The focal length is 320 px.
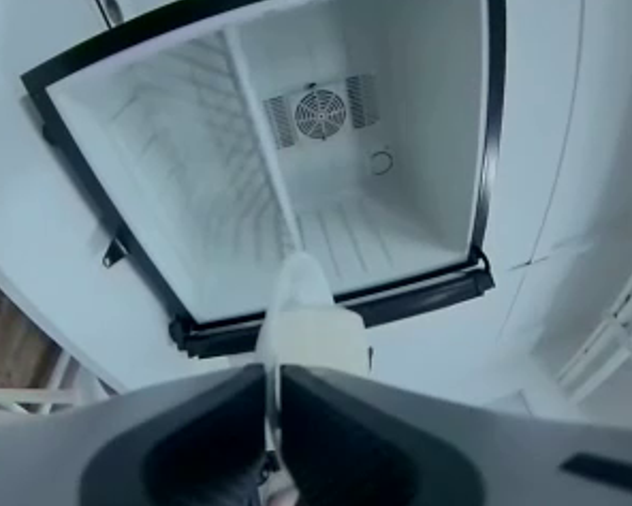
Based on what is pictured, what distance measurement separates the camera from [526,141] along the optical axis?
1.143 meters

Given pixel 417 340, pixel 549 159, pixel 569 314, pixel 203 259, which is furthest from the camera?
pixel 569 314

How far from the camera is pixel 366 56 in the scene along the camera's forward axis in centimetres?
43.0

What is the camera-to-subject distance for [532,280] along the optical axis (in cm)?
185.9

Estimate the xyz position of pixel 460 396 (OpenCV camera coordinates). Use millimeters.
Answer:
(1199, 1197, 2557)

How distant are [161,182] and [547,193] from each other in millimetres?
1628

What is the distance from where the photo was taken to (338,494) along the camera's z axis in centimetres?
8.9

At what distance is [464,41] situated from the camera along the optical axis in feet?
0.902

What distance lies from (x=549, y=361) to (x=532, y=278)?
1.308m

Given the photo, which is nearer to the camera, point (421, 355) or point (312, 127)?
point (312, 127)

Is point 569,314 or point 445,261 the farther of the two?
point 569,314

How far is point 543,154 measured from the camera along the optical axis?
120.0 centimetres

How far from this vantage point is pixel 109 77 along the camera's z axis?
29.7 cm

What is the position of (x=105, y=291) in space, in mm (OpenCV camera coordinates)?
(-238, 50, 326)

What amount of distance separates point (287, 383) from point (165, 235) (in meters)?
0.354

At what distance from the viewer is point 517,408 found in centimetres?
237.5

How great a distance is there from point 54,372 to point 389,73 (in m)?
1.231

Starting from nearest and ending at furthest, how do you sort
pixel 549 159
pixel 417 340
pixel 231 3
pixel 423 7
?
pixel 231 3
pixel 423 7
pixel 549 159
pixel 417 340

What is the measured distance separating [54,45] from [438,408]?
1.604 ft

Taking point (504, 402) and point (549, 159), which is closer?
point (549, 159)

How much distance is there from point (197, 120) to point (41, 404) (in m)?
0.739

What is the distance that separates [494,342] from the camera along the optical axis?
2.379 metres

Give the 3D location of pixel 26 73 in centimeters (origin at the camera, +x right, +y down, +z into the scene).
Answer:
(-25.7, -15.5, 19.2)
